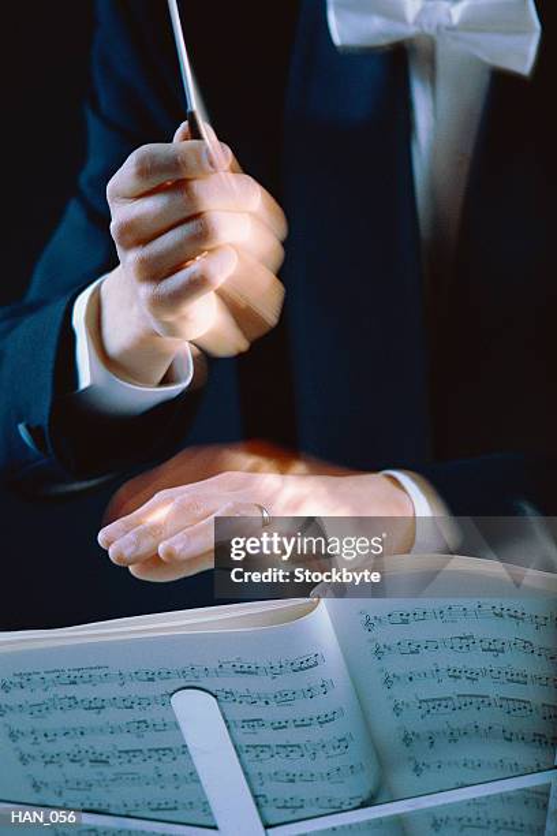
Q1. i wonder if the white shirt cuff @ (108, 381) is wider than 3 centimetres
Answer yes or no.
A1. yes

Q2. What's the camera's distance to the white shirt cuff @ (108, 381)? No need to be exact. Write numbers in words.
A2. eighty-three centimetres

